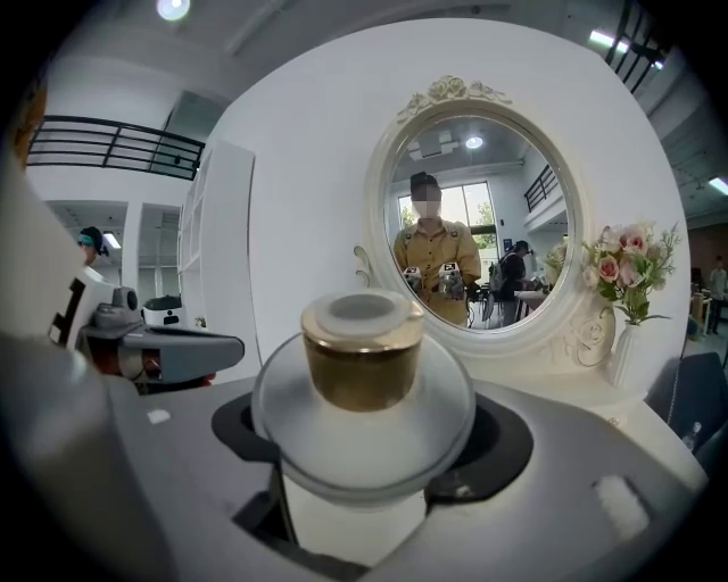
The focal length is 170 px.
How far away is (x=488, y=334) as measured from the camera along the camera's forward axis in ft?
1.04

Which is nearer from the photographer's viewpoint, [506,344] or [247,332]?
[506,344]

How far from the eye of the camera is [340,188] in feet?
1.60

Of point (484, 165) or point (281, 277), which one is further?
point (281, 277)

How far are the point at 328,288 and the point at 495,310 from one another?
47.0 centimetres

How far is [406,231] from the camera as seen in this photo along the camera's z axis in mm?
399

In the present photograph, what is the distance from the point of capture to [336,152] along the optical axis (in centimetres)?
48.2

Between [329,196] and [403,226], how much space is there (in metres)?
0.28

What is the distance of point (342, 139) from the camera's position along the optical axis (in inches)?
18.28

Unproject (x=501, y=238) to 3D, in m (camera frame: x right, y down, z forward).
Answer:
(0.298, -0.111, 0.312)

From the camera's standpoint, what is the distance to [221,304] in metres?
0.66

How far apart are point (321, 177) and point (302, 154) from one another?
0.633 ft

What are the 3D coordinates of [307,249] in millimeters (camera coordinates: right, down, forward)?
(-204, -138, 580)

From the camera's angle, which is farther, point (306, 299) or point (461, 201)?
point (306, 299)

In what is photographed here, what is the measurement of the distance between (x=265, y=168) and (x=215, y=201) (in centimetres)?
30.0

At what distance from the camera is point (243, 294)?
774 mm

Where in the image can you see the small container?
[362, 388]

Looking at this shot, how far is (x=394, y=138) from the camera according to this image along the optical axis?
1.149ft
